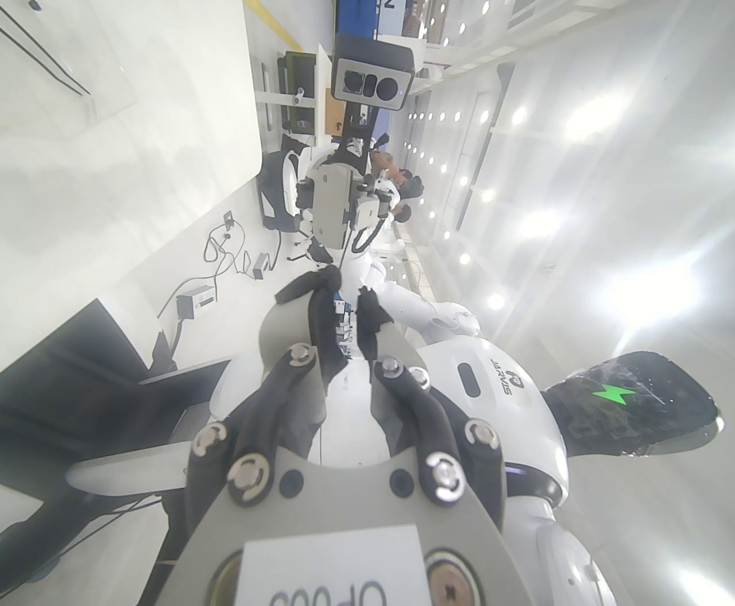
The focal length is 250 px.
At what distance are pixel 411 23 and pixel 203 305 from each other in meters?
6.82

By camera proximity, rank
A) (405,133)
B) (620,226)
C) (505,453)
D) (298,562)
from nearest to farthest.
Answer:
(298,562) → (505,453) → (620,226) → (405,133)

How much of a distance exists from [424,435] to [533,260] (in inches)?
205.09

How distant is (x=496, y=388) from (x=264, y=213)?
7.905ft

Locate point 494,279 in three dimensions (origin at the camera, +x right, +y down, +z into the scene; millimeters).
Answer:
(2712, -425, 4943)

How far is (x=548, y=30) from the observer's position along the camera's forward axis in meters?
3.98

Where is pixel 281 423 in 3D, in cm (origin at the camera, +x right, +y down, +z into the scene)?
(-2.1, 3.6, 7.5)

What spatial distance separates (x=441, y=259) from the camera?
245.67 inches

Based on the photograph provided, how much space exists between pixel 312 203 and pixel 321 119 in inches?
81.28

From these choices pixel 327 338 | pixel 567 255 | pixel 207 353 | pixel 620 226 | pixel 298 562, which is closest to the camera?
pixel 298 562

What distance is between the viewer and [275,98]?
1785 millimetres

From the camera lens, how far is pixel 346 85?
0.698 feet

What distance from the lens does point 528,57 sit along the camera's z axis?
4425 millimetres

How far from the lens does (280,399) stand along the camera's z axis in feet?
0.27

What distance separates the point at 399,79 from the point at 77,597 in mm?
1775

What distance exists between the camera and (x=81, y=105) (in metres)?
0.23

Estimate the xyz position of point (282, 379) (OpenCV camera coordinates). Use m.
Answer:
(-0.024, 0.027, 0.088)

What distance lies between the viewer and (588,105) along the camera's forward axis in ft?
11.87

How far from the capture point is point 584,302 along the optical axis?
11.899 feet

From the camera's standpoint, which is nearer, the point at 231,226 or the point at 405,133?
the point at 231,226

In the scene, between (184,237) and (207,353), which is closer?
(184,237)

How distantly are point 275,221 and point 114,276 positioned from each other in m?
2.27

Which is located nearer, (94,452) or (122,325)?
(94,452)
